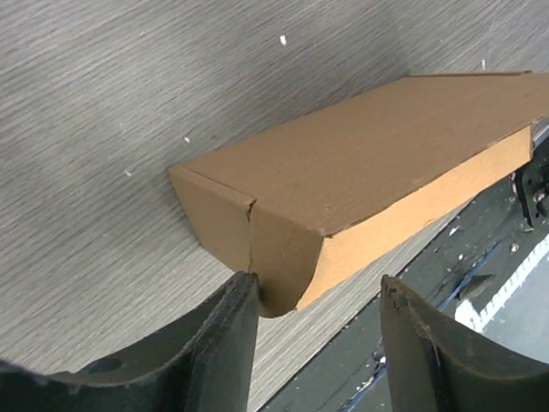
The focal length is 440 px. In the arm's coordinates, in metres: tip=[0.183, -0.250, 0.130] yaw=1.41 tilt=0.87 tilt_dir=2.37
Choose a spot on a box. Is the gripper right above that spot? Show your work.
Box: at (298, 203)
Where the gripper would land: (200, 226)
Error right in the image ≈ -0.001 m
Error up in the image ≈ 0.025 m
Image right, in the arm's axes = (cos(yaw), sin(yaw)) = (cos(1.41), sin(1.41)) = (0.160, 0.987)
Image up, in the arm's axes = (-sin(yaw), cos(yaw)) = (-0.987, 0.160)
Move = error right × image right + error up × image up = -0.001 × (0.160, 0.987) + 0.025 × (-0.987, 0.160) = (-0.025, 0.003) m
New position = tip + move = (0.183, -0.250) + (-0.025, 0.003) = (0.158, -0.247) m
Distance to move = √((-0.025)² + 0.003²) = 0.025 m
Lined up (within 0.02 m)? 0.025 ≥ 0.02, so no
